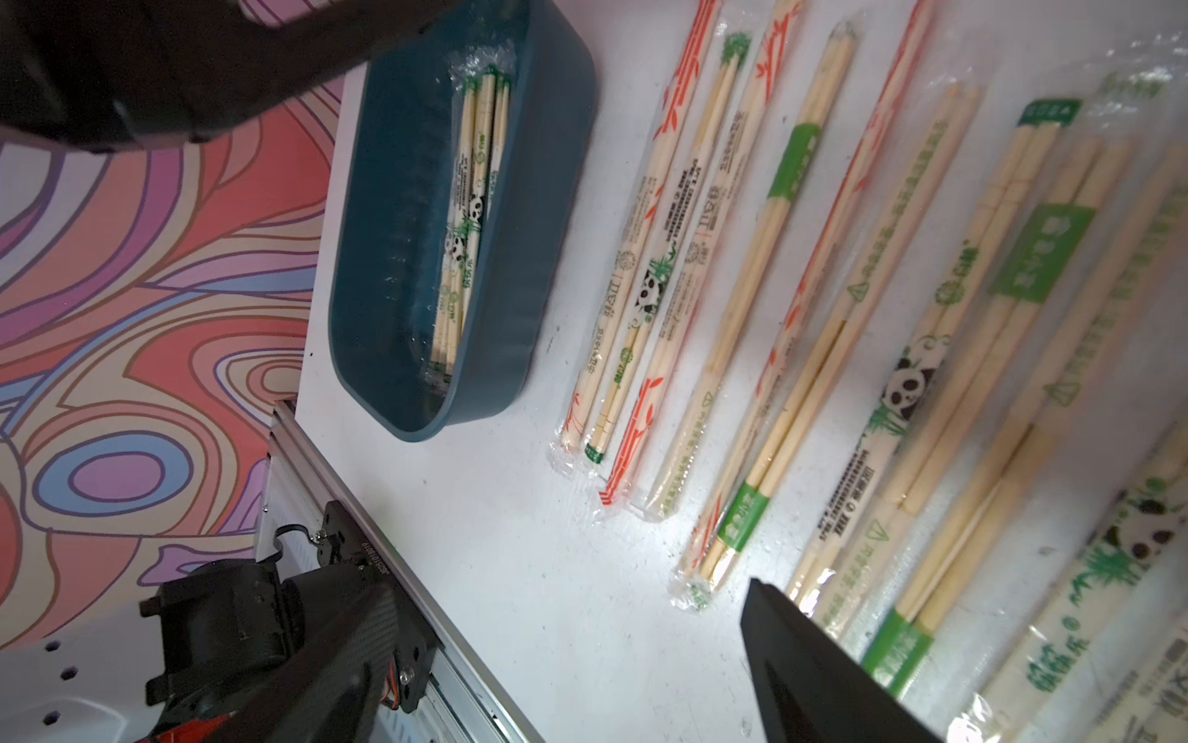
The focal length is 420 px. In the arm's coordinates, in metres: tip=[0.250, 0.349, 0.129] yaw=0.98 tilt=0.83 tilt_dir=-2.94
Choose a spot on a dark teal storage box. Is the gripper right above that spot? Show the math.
Dark teal storage box: at (398, 187)
Where the gripper would land: (733, 516)
Error right in the image: about -0.229 m
Error up in the image: about 0.194 m
Image right, in the arm's axes = (cos(yaw), sin(yaw)) = (cos(0.98), sin(0.98)) = (0.557, 0.830)
Image up, in the arm's axes = (-sin(yaw), cos(yaw)) = (-0.830, 0.557)
Move = error right * image right + error up * image up = -0.229 * (0.557, 0.830) + 0.194 * (-0.830, 0.557) = (-0.289, -0.082) m
Target = tip + move = (0.250, 0.349) + (-0.289, -0.082) = (-0.039, 0.267) m
Distance to move = sqrt((-0.289)^2 + (-0.082)^2) = 0.300 m
Lined up (within 0.02 m)? 0.300 >= 0.02, so no
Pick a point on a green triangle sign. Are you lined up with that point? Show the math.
Green triangle sign: at (1062, 391)
Where the gripper would land: (733, 516)
Error right in the image: about 0.098 m
Error up in the image: about 0.049 m
Image right, in the arm's axes = (cos(yaw), sin(yaw)) = (cos(0.98), sin(0.98)) = (0.557, 0.830)
Image up, in the arm's axes = (-sin(yaw), cos(yaw)) = (-0.830, 0.557)
Move = error right * image right + error up * image up = 0.098 * (0.557, 0.830) + 0.049 * (-0.830, 0.557) = (0.014, 0.109) m
Target = tip + move = (0.250, 0.349) + (0.014, 0.109) = (0.264, 0.458) m
Distance to move = sqrt(0.014^2 + 0.109^2) = 0.110 m
Lined up (within 0.02 m)? 0.110 >= 0.02, so no
